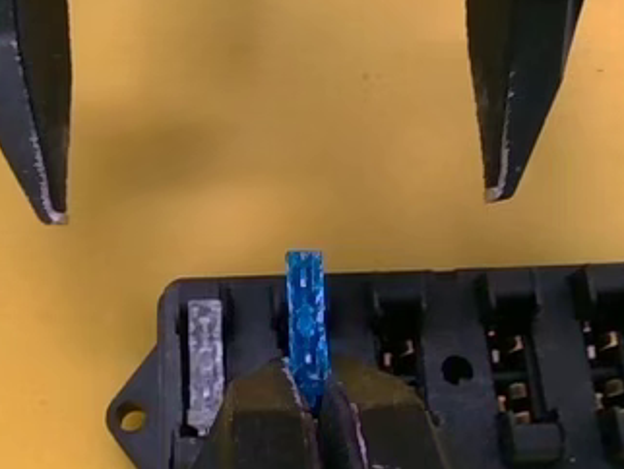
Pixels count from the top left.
Need depth of the blue fuse near 307,314 from the camera.
10.2 centimetres
Tell me how far into the scene pixel 303,231 sits, measured from the camera.
14.4 centimetres
Is pixel 35,274 nearer than 10 centimetres to the camera or not? Return a boolean.
false
Say whether pixel 564,388 is located less than 8 centimetres from the camera that shot this. Return a boolean.
false
Depth estimate for pixel 47,165, please.
10.9 centimetres
Depth estimate for pixel 136,413, please.
12.1 centimetres
Could you tell me how far apart pixel 136,413 and pixel 35,274 really are?
3.6 centimetres
Range to pixel 524,398?
10.9 centimetres
